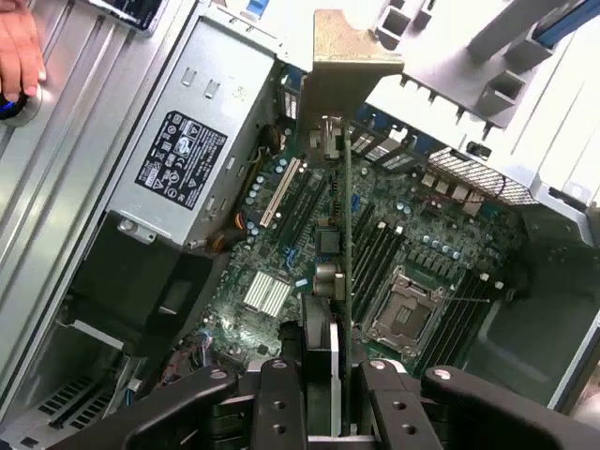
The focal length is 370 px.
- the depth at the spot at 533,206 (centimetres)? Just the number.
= 36.5
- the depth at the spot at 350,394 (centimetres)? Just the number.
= 11.3
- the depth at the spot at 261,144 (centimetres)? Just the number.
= 39.2
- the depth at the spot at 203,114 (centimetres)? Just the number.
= 28.4
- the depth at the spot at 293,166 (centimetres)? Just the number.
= 41.7
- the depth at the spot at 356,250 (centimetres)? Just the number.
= 43.4
